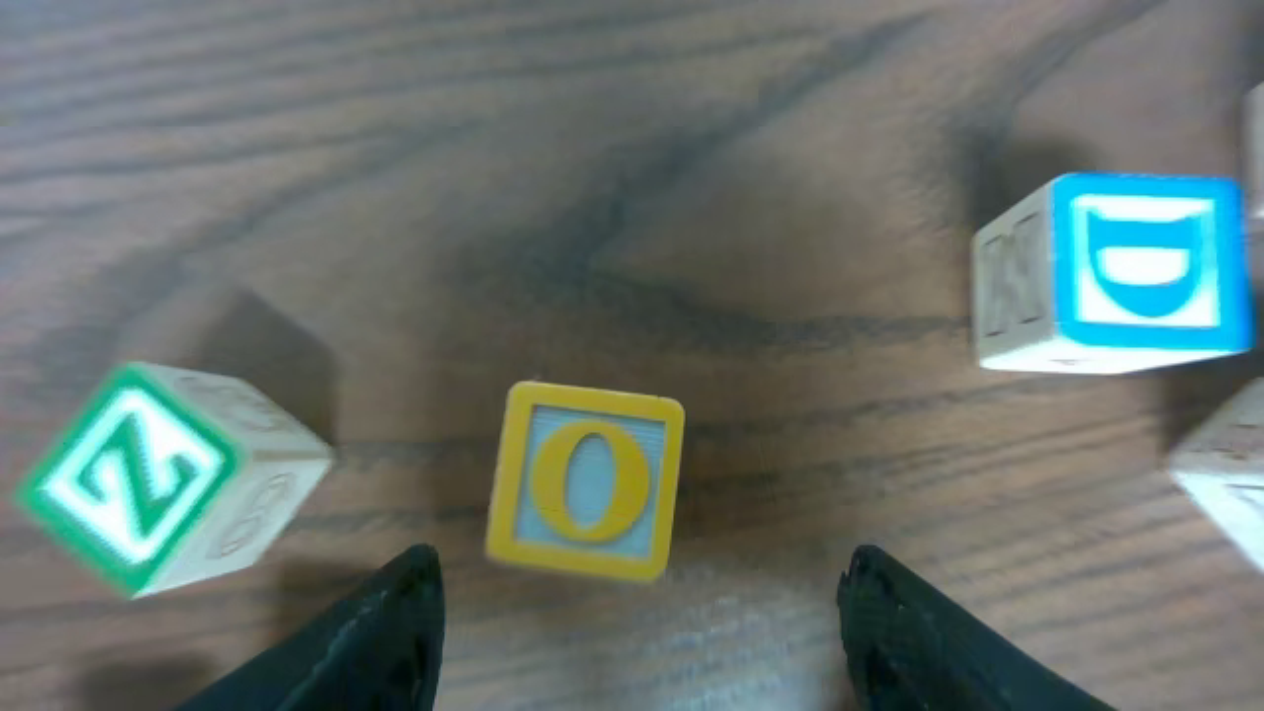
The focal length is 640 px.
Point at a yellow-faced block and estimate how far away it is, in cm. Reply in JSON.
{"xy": [581, 516], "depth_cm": 10.5}
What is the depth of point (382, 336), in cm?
14.3
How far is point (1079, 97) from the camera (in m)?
0.145
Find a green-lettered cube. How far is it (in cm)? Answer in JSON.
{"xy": [172, 482], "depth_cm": 10.8}
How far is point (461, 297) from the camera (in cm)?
14.3
